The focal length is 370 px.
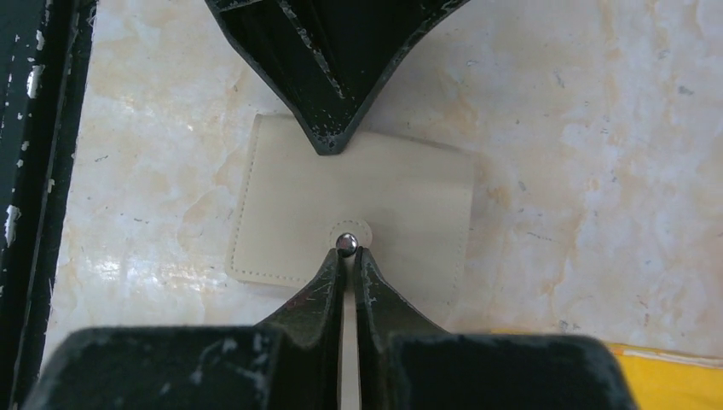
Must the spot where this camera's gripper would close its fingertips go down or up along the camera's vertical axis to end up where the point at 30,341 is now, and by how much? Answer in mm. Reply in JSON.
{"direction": "down", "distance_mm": 42}

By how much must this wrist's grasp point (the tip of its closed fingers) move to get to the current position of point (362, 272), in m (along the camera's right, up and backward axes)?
(0.004, 0.000, 0.033)

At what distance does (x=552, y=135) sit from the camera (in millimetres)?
202

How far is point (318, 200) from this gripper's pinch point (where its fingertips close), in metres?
0.032

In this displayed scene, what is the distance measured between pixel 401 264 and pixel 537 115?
0.375 ft

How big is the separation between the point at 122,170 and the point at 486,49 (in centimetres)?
19.0

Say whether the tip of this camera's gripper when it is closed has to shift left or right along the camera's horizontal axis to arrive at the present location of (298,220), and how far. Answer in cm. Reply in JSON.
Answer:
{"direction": "left", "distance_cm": 2.4}

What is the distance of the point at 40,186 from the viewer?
0.165 m

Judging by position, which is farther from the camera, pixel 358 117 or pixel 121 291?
pixel 121 291

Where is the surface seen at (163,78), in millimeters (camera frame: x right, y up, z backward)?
(-92, 60, -169)

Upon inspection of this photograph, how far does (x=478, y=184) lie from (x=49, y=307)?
0.217m

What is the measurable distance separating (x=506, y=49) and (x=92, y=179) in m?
0.214

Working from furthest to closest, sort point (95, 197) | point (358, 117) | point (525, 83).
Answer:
point (525, 83)
point (95, 197)
point (358, 117)

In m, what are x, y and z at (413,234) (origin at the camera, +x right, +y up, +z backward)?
(0.023, -0.012, -0.165)

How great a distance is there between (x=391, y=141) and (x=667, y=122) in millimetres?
171

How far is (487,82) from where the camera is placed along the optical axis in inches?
7.63

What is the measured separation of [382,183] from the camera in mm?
167

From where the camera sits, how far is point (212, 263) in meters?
0.179

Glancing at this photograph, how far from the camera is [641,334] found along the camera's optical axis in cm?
22.1

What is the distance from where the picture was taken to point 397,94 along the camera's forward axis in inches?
7.35

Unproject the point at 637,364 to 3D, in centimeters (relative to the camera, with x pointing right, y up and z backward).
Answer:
(16.3, -9.2, -21.5)

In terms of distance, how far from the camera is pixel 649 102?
8.27 inches

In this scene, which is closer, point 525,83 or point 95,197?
point 95,197

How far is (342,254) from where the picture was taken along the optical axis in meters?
0.141

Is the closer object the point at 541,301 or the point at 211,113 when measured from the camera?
the point at 211,113

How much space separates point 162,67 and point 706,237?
31.9 cm

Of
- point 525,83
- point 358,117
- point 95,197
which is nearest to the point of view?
point 358,117
